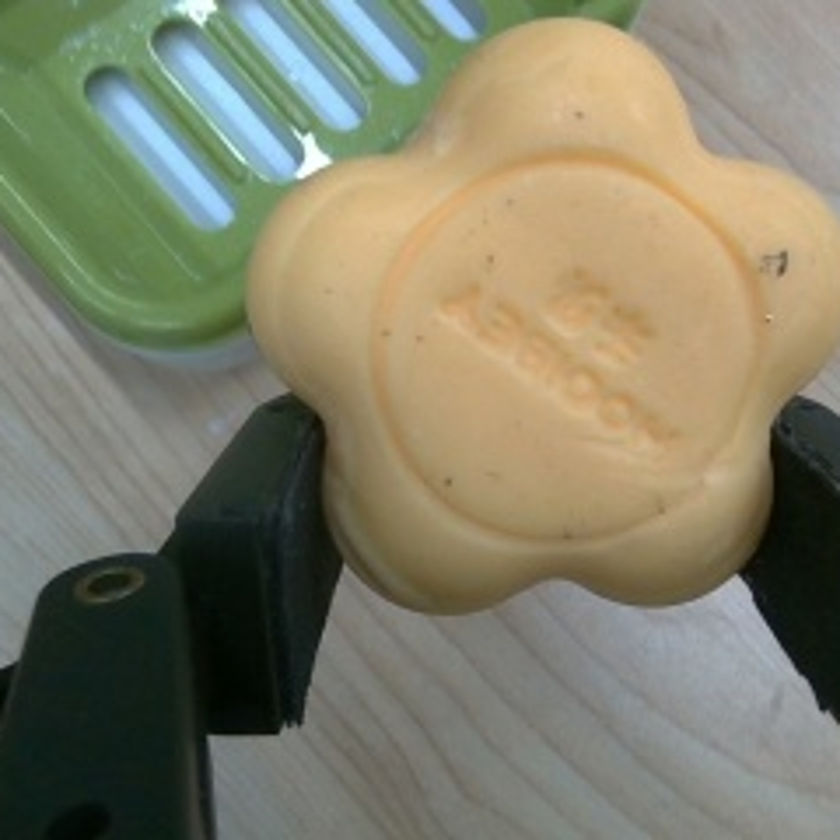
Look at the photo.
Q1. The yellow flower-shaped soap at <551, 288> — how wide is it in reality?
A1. 2.2 inches

